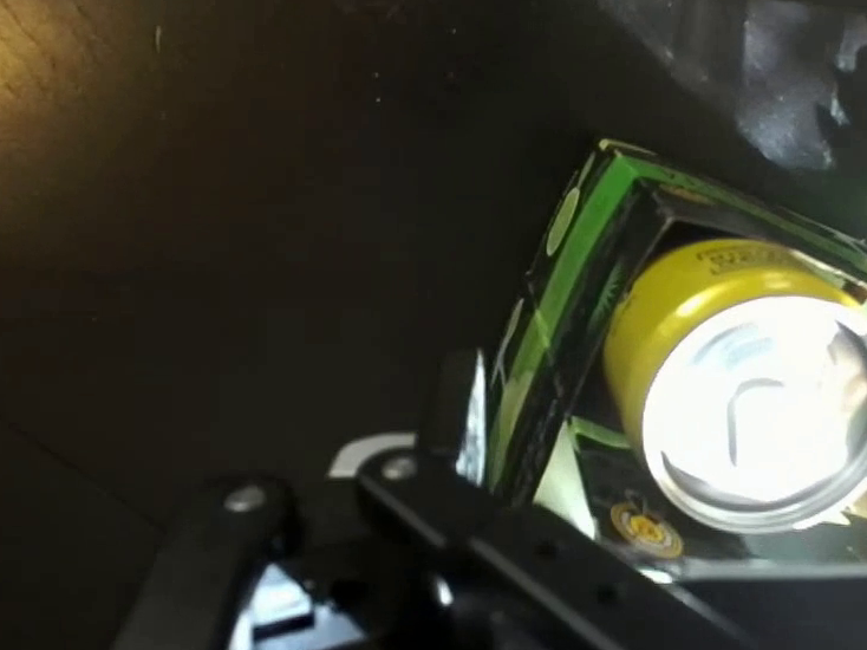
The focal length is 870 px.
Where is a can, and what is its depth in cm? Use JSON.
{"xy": [747, 372], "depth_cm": 17.3}
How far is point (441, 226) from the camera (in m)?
0.31
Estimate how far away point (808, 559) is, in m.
0.19
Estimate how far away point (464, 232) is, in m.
0.31
